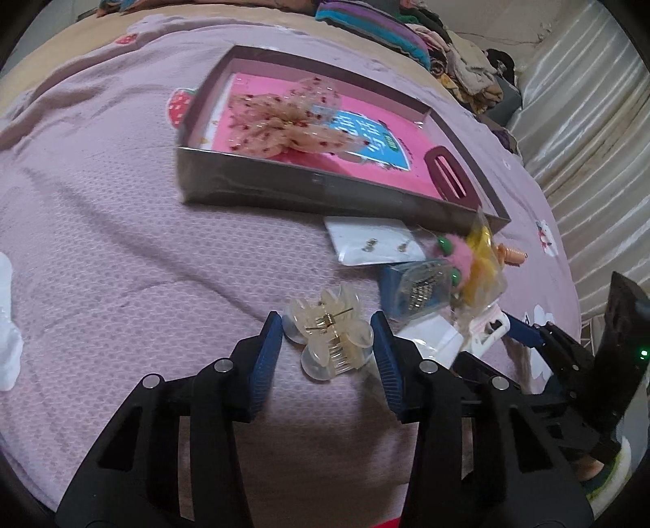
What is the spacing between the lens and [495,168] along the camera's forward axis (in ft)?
1.284

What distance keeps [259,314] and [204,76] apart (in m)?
0.257

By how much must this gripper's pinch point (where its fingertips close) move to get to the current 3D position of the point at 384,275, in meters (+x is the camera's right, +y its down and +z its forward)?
(0.036, -0.024, 0.018)

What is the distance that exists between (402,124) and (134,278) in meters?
0.353

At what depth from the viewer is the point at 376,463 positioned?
0.325 feet

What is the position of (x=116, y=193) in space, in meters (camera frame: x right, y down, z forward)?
(-0.127, -0.040, 0.110)

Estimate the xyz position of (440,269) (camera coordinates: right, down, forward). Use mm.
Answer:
(74, 7, 148)

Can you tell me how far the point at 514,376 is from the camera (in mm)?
172

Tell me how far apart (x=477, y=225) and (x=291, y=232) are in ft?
0.486

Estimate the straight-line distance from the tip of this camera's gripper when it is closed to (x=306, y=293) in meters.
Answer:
0.019

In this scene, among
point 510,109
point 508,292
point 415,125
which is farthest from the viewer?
point 510,109

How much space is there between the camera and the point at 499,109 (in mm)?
1287

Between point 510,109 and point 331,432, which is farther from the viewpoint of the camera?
point 510,109

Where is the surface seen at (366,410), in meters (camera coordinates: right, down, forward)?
(0.022, 0.080, 0.113)

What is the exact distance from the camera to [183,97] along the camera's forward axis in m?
0.166

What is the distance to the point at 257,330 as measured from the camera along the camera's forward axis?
113mm

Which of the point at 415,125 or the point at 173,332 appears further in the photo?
the point at 415,125

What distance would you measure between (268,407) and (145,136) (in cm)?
20.0

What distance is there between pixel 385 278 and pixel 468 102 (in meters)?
1.916

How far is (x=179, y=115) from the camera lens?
16.0 cm

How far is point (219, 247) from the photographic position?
0.407ft

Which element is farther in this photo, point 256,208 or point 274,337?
point 256,208

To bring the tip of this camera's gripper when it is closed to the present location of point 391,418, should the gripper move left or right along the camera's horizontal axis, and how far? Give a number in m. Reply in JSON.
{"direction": "right", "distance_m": 0.037}

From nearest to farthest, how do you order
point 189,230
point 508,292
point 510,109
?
point 189,230 < point 508,292 < point 510,109

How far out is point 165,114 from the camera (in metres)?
0.154

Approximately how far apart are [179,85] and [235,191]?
0.170 meters

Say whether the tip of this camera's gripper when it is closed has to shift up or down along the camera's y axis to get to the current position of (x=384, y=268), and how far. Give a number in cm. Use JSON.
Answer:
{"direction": "up", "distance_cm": 2.9}
